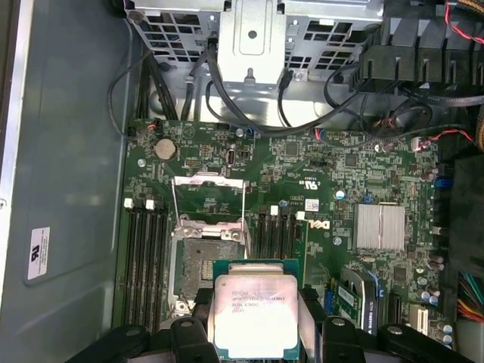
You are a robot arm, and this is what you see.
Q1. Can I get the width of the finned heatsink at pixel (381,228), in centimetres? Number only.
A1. 4.7

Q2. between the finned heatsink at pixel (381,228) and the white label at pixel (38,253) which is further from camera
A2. finned heatsink

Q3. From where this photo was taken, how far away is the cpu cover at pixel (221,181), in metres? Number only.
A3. 0.248

